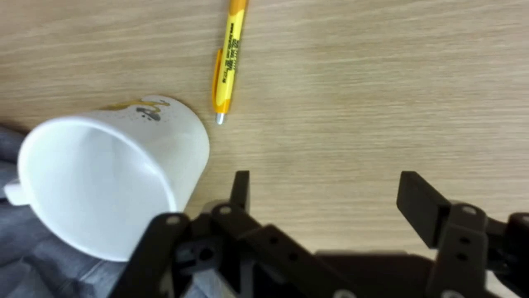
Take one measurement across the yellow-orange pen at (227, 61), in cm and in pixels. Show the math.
Physical span ~ 1.6 cm
Opposite edges: (215, 59), (237, 63)
Span in the image = sqrt((237 - 215)**2 + (63 - 59)**2) = 22 px
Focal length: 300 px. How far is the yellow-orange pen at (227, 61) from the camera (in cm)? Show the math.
Distance from the camera = focal length * physical span / span in the image = 300 * 1.6 / 22 = 21.8 cm
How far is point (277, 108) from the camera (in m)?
0.217
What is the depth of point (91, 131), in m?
0.197
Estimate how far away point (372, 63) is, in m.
0.195
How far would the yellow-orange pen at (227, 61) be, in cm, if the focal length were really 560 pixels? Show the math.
Distance from the camera = focal length * physical span / span in the image = 560 * 1.6 / 22 = 40.7 cm
